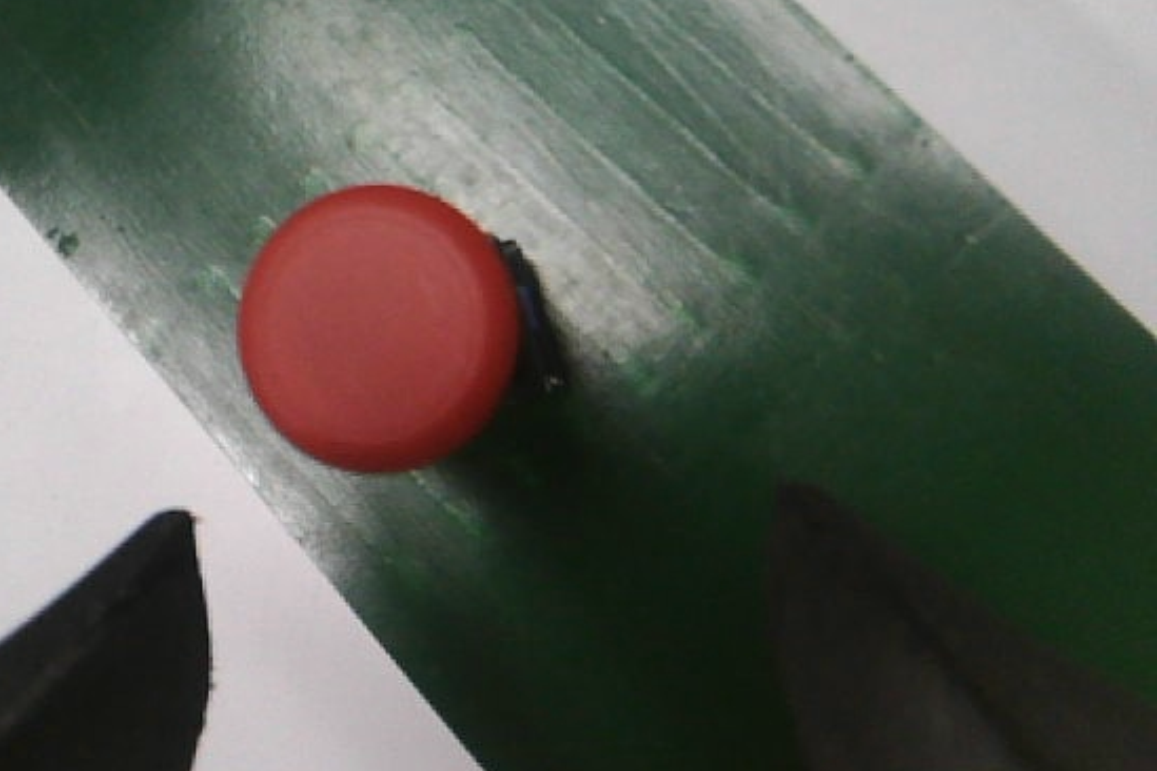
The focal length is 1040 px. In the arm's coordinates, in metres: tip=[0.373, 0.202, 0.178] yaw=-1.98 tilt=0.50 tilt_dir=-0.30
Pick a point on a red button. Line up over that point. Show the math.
Red button: at (378, 310)
Spot straight below the gripper: (527, 517)
Gap right in the image ≈ -0.016 m
Gap up in the image ≈ 0.031 m
Image right, in the arm's axes = (cos(yaw), sin(yaw)) = (cos(-1.98), sin(-1.98)) = (-0.398, -0.917)
Image up, in the arm's axes = (-sin(yaw), cos(yaw)) = (0.917, -0.398)
Move = gap right · image right + gap up · image up = -0.016 · (-0.398, -0.917) + 0.031 · (0.917, -0.398) = (0.035, 0.002) m
Target = tip + move = (0.373, 0.202) + (0.035, 0.002) = (0.408, 0.204) m
Length of the move = √(0.035² + 0.002²) = 0.035 m
Lined up already (within 0.02 m)? 0.035 ≥ 0.02, so no
